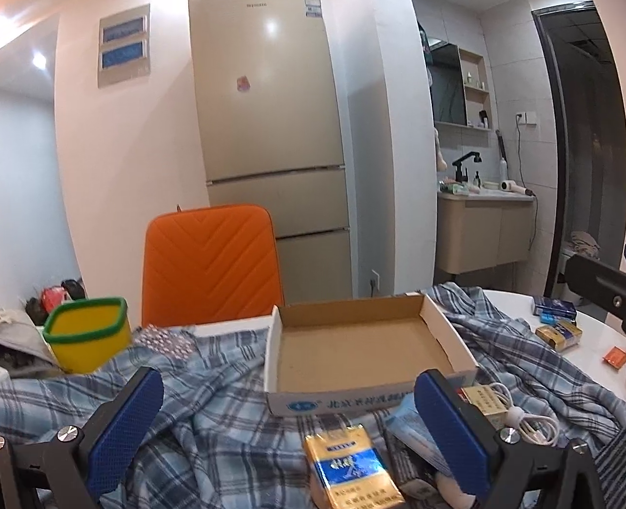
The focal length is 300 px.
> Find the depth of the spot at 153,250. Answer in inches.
26.8
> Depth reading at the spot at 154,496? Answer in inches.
6.8
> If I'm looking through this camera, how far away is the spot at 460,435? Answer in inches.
2.7
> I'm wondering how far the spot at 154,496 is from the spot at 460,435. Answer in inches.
10.4
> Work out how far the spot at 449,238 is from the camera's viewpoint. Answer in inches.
57.0
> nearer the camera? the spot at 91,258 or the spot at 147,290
spot at 147,290
